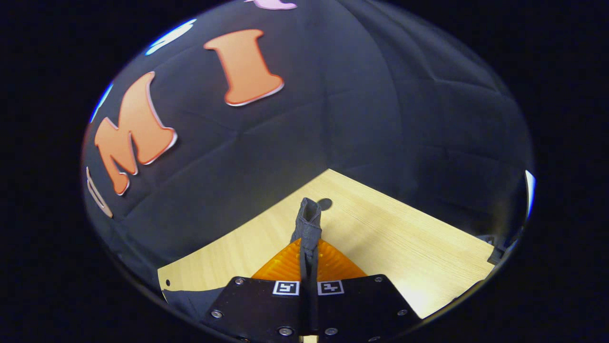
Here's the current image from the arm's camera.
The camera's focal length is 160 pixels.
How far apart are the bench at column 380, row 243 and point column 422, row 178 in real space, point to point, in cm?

My estimate is 54.7 cm.

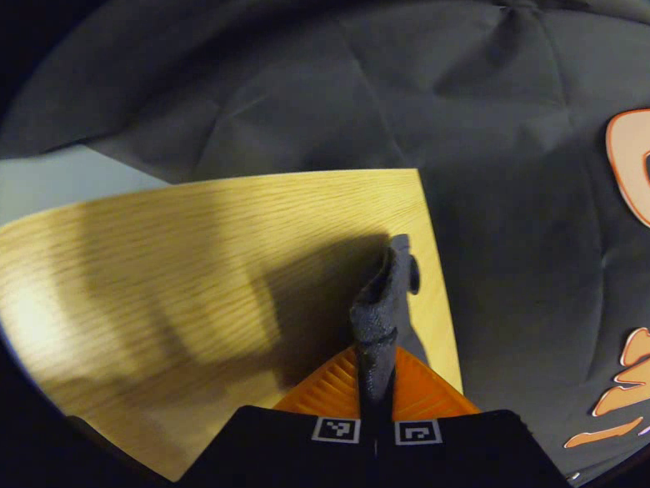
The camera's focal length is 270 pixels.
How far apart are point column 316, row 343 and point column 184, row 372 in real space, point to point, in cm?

My estimate is 10.2 cm.

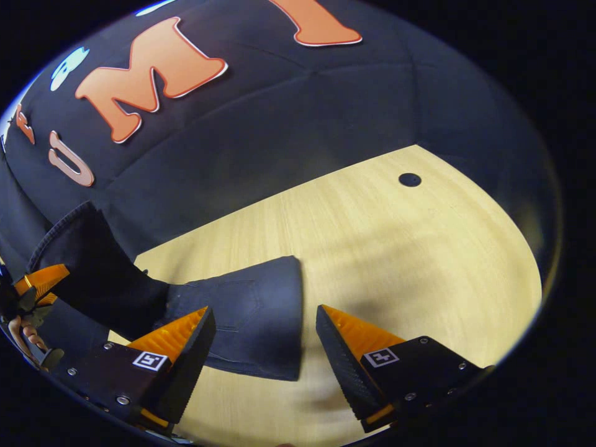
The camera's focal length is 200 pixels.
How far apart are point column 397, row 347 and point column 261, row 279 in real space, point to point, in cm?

My estimate is 25.2 cm.

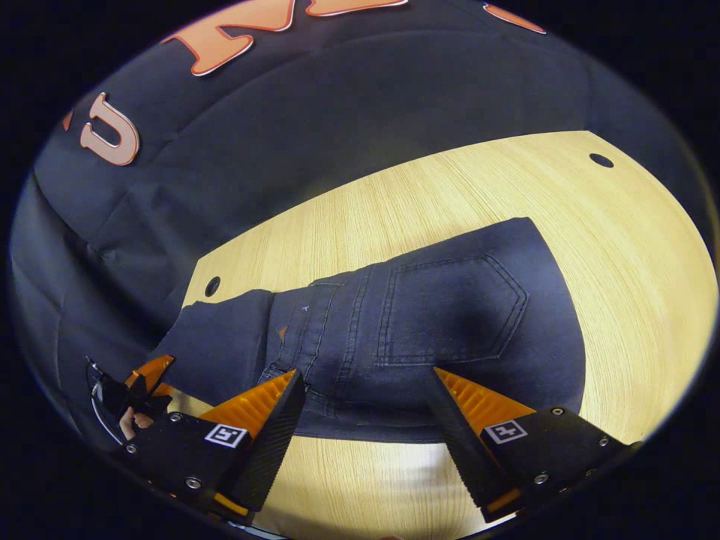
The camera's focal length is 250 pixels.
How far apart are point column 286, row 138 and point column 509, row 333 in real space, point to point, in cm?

My estimate is 45.0 cm.

